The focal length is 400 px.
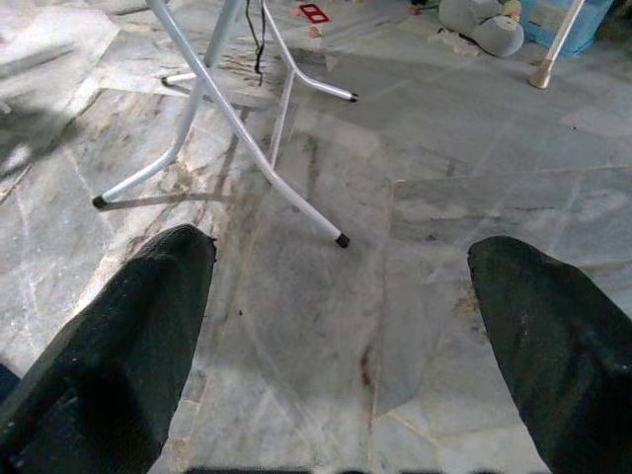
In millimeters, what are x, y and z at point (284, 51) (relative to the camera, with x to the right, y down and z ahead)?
(-83, -478, 1058)

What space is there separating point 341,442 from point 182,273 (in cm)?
72.0

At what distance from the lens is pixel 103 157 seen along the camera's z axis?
3.452 feet

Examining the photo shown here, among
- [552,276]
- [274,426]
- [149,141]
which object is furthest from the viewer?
[149,141]

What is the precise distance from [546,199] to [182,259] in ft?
3.849

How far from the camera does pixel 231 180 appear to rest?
102.4 centimetres

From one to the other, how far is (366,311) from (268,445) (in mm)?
317

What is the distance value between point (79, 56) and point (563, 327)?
1.585 m

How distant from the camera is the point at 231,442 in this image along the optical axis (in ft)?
2.263

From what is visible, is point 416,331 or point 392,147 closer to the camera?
point 416,331

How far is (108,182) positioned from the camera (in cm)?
100.5

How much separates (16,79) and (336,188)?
1038 millimetres

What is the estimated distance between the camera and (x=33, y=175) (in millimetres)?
1003

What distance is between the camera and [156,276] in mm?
71

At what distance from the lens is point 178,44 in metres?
0.648

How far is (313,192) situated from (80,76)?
85.3 centimetres

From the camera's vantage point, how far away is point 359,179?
104.7 centimetres

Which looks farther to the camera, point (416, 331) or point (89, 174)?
point (89, 174)

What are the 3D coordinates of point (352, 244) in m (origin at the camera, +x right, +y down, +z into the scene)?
(0.083, 0.028, 0.931)

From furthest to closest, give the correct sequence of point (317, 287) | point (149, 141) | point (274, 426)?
point (149, 141) → point (317, 287) → point (274, 426)

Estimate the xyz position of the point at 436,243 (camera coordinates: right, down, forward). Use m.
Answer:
(0.286, 0.026, 0.949)

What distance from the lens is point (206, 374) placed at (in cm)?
75.4

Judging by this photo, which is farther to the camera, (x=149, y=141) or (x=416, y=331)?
(x=149, y=141)
